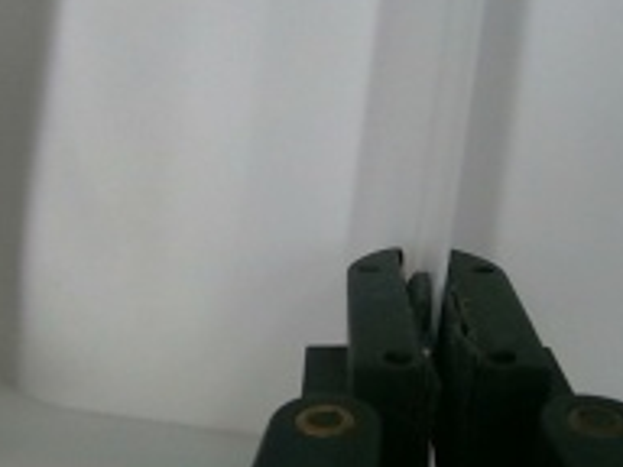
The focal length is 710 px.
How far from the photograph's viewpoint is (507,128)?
0.574 ft

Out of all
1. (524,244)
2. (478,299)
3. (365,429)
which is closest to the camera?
(365,429)

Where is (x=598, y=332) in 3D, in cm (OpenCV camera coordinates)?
(7.3, 2.5, 17.5)

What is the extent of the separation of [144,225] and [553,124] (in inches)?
4.14

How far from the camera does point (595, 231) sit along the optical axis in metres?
0.175

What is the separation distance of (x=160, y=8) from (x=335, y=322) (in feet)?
0.293

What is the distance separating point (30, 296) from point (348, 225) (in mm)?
81

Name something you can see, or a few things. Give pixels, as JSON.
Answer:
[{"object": "thin divider wall", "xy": [442, 76]}]

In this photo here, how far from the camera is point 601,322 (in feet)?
0.574

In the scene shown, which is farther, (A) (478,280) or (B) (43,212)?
(B) (43,212)

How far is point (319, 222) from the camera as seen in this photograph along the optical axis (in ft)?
0.574

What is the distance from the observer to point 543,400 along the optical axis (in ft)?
0.253

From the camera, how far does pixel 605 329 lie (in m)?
0.175

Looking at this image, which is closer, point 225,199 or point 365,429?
point 365,429

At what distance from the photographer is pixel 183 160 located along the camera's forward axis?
7.01 inches

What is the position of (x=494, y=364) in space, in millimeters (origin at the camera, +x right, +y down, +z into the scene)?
(21, 15, 78)

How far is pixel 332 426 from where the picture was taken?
7.3 cm

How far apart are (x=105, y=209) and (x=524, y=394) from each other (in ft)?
0.419
